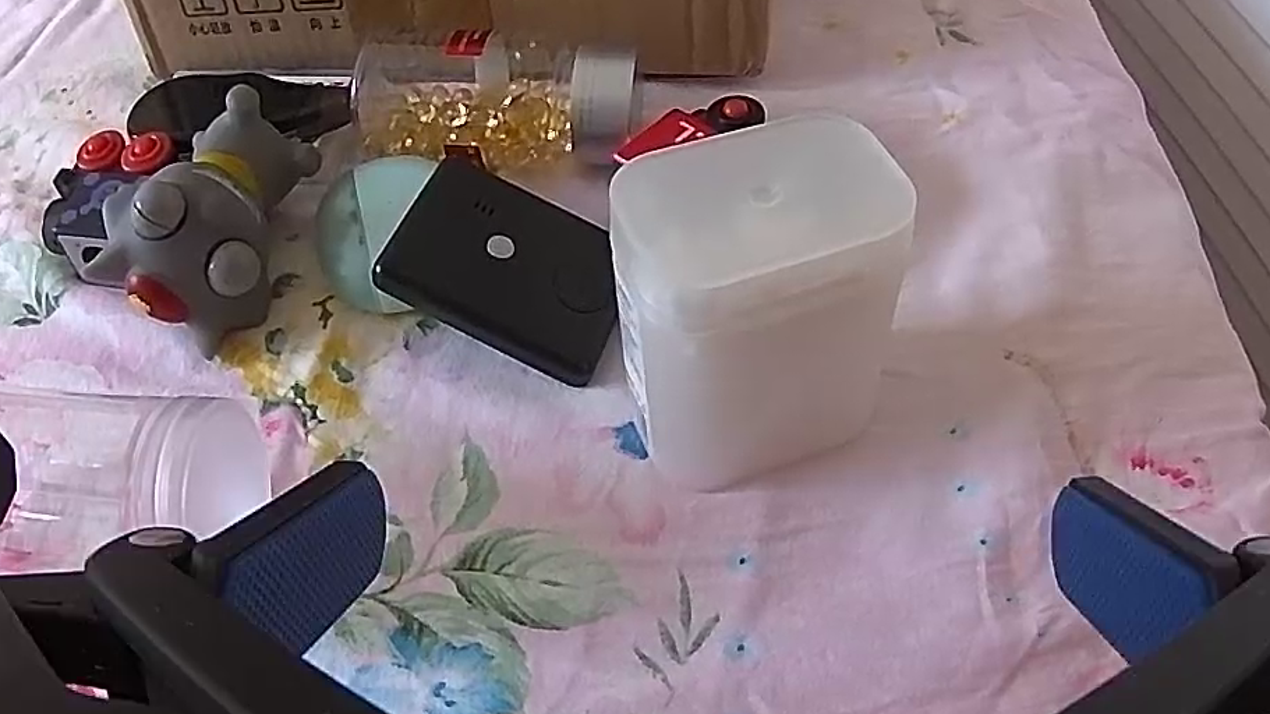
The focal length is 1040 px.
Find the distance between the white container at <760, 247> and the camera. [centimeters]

about 21.9cm

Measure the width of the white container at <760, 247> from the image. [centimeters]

about 6.6cm

